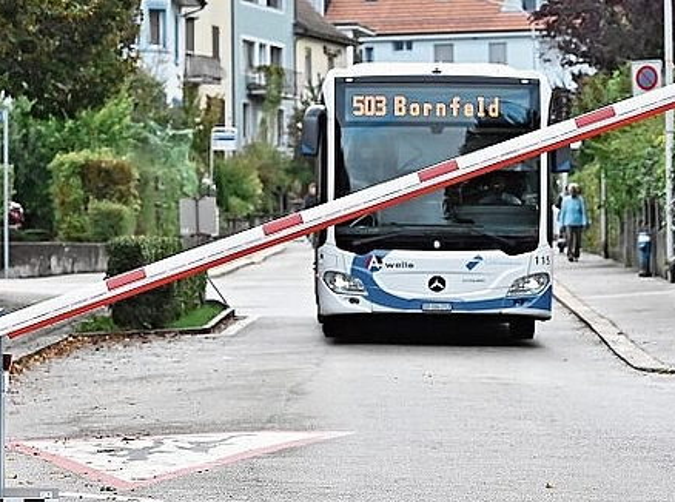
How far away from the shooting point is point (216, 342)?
997 inches

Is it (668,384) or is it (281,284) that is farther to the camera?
(281,284)

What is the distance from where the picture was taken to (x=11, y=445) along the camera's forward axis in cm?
1467

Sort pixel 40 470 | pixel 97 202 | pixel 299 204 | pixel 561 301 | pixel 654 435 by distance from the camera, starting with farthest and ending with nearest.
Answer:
pixel 299 204 → pixel 97 202 → pixel 561 301 → pixel 654 435 → pixel 40 470

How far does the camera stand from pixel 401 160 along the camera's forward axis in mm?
24468

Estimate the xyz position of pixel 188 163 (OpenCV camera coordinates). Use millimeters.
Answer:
(-3792, -2220, 55733)

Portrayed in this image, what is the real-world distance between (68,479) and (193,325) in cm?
1481

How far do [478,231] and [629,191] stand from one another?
19592 mm

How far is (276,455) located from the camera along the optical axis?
13872 millimetres

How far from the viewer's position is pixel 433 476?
1286 cm

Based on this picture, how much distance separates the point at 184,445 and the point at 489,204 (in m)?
10.2

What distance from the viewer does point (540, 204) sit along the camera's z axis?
24.2m

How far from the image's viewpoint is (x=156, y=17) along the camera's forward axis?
7554cm

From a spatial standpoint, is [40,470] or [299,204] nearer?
[40,470]

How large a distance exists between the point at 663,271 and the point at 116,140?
1792 centimetres

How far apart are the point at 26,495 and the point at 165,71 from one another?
65.2m

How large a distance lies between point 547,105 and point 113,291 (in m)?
14.6

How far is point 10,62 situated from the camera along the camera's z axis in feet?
102

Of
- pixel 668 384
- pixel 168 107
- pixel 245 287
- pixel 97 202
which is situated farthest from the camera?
pixel 168 107

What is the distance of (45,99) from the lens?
3434 centimetres

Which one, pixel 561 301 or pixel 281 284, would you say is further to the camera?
pixel 281 284

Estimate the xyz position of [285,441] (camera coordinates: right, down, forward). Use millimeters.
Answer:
(-346, 1274, 14677)

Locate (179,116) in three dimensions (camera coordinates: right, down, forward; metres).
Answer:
(-4.53, -3.87, 62.69)
